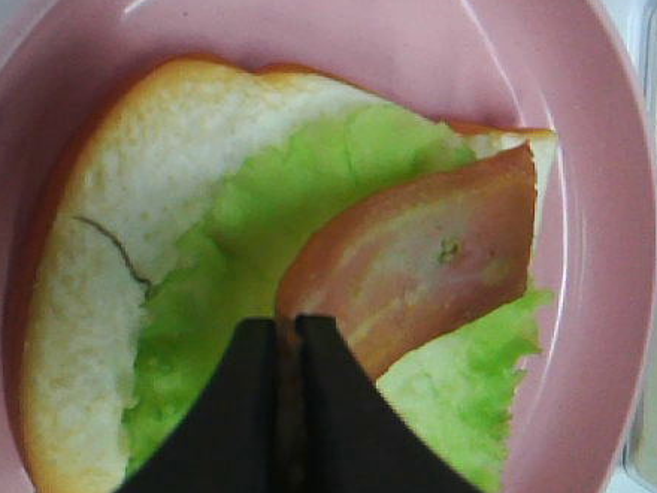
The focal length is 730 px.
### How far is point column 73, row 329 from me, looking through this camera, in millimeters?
It's about 134 mm away.

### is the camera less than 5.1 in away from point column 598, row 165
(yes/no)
no

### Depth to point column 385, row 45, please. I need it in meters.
It's roughly 0.187 m from the lens.

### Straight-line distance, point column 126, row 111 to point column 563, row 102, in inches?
About 5.2 in.

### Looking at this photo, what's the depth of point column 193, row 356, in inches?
I'd estimate 5.6 in.

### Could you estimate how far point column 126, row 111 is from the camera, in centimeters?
Looks like 13.5 cm.

